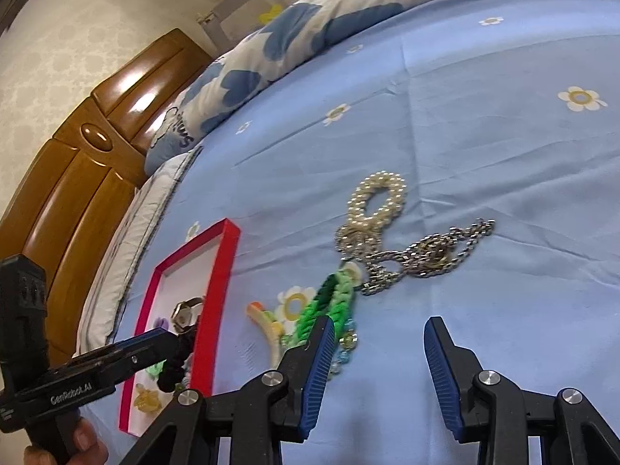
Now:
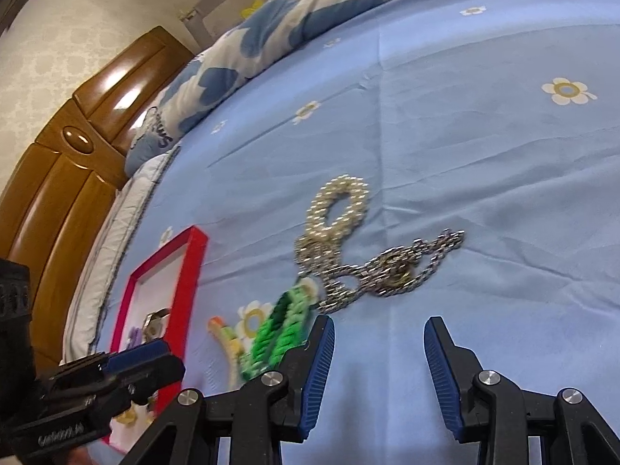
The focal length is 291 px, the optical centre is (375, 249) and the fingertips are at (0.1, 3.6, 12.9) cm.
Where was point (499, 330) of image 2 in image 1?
[528, 303]
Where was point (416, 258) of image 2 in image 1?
[453, 244]
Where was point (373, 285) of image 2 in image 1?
[414, 267]
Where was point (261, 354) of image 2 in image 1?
[306, 333]
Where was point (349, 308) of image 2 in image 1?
[392, 289]
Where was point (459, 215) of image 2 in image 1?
[489, 206]
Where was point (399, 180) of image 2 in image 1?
[434, 176]
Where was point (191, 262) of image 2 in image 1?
[225, 253]
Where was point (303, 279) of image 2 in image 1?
[347, 263]
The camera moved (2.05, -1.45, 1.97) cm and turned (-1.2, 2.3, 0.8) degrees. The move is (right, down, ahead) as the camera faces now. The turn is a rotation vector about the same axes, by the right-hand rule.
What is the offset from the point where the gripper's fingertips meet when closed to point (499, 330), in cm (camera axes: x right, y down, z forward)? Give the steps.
Match in image 1: (528, 303)
Lens distortion: noticeable, but triangulation still works here
With the camera's turn undone = (528, 303) rotated by (1.2, -2.3, -0.8) degrees = (514, 294)
Parallax in y = 294 - 330 = -36 px
Pixels from centre = 294 - 249 = 45 px
Depth = (focal length · move down - pixels from centre · move ahead) / parallax = (291 · (-1.45) - 45 · 1.97) / (-36) = (-421.95 - 88.65) / (-36) = -510.6 / (-36) = 14.2 cm
Right of the camera ≈ 6.7 cm
Down from the camera ≈ 4.4 cm
Offset = (right, down, depth) - fingertips = (6.7, 4.4, 14.2) - (0.1, 3.6, 12.9) = (6.6, 0.8, 1.3) cm
If I closed now, would that point be between the fingertips? no
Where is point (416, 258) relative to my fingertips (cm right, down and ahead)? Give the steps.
Match in image 1: (453, 244)
Lens distortion: small
With the camera's turn undone = (453, 244) rotated by (1.2, -2.3, -0.8) degrees = (441, 237)
Parallax in x = 441 - 416 = 25 px
Pixels from centre = 441 - 375 = 66 px
Depth = (focal length · move right - pixels from centre · move ahead) / parallax = (291 · 2.05 - 66 · 1.97) / 25 = (596.55 - 130.02) / 25 = 466.53 / 25 = 18.7 cm
Right of the camera = (x - centre x) · depth / focal length = (416 - 375) · 18.7 / 291 = 2.6 cm
Down from the camera = (y - centre y) · depth / focal length = (258 - 249) · 18.7 / 291 = 0.6 cm
Offset = (right, down, depth) - fingertips = (2.6, 0.6, 18.7) - (0.1, 3.6, 12.9) = (2.5, -3.0, 5.8) cm
If I closed now, would that point be between the fingertips? no
